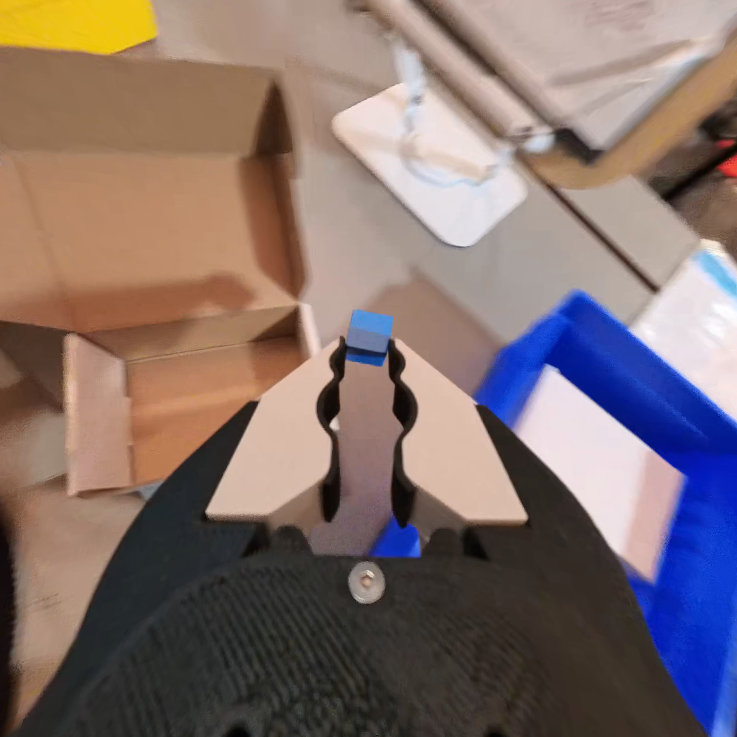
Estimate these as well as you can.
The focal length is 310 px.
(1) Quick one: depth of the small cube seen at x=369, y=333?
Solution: About 14.7 centimeters
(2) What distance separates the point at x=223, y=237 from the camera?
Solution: About 21.4 centimeters
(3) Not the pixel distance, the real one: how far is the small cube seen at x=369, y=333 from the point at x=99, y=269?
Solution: About 18.4 centimeters
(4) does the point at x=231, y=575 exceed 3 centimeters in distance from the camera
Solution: Yes
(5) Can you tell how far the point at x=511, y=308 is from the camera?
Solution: About 36.3 centimeters
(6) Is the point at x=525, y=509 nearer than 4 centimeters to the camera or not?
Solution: No
